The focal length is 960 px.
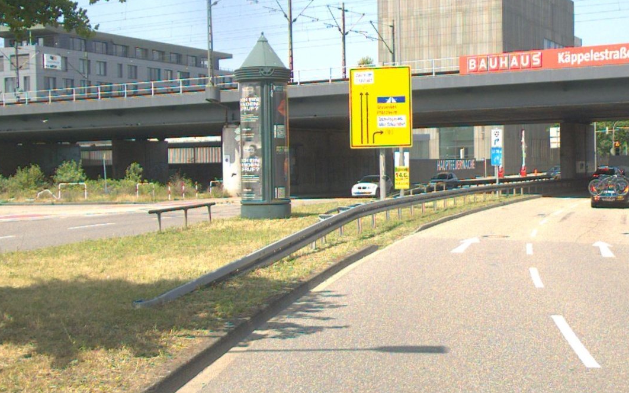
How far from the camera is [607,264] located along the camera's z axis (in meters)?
17.2

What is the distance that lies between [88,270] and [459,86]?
139 ft

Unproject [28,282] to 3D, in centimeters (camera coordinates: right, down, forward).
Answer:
(-377, 108, 1306)

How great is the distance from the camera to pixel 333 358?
815cm

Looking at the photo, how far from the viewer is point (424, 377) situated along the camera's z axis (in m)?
7.39

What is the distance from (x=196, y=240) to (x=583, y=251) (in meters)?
8.29

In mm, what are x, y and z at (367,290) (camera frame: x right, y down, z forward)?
(723, 1225, 13002)

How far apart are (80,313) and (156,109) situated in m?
62.3

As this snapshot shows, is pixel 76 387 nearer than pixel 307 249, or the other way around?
pixel 76 387

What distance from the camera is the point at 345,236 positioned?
71.7 feet

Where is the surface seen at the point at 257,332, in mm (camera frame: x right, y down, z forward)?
(-551, 1284, 9520)

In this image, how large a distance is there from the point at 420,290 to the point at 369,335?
389cm

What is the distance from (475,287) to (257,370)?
6.43 m

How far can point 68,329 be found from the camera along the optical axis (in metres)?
8.91

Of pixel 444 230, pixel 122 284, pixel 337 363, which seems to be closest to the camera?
pixel 337 363

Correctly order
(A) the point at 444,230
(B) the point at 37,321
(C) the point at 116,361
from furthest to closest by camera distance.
(A) the point at 444,230 → (B) the point at 37,321 → (C) the point at 116,361

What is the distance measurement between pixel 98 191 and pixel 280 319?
164 ft

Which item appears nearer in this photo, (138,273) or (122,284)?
(122,284)

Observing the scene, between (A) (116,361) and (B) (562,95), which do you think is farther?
(B) (562,95)

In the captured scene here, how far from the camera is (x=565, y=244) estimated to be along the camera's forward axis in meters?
21.9

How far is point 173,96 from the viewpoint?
221ft

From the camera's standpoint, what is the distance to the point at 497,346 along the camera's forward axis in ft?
28.7

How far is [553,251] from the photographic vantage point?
2014 centimetres
